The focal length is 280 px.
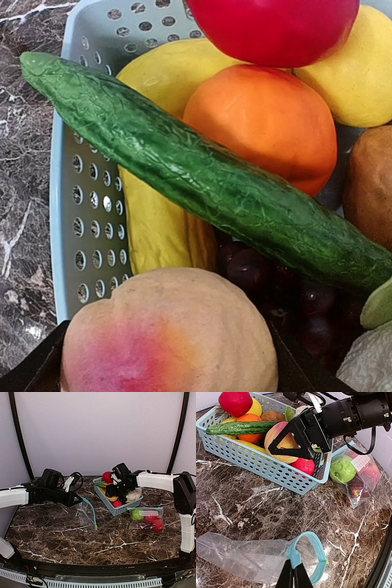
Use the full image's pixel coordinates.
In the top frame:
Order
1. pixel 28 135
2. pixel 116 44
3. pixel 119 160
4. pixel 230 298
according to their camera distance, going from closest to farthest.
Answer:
pixel 230 298 < pixel 119 160 < pixel 116 44 < pixel 28 135

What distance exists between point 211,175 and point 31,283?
0.596ft

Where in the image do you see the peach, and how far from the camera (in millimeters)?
(168, 335), 61 millimeters

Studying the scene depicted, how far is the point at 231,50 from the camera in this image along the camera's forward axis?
0.352 ft

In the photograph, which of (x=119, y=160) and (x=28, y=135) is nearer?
(x=119, y=160)

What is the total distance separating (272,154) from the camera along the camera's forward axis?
0.10 meters

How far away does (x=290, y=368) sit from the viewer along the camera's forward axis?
65 millimetres

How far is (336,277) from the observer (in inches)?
3.73

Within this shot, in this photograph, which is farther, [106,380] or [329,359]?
[329,359]

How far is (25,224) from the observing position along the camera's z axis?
0.642 ft

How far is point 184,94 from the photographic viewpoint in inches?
5.46

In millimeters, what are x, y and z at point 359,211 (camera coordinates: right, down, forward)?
(88, 8, 134)

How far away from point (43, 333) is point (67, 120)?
0.17 m

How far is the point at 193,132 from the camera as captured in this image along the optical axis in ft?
0.31

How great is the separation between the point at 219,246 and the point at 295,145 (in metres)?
0.07

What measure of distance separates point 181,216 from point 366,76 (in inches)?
4.66

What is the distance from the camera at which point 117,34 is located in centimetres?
15.0

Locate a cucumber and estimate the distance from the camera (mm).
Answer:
(202, 180), 91 mm

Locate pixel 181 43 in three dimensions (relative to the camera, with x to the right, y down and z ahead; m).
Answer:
(-0.007, -0.088, 0.146)
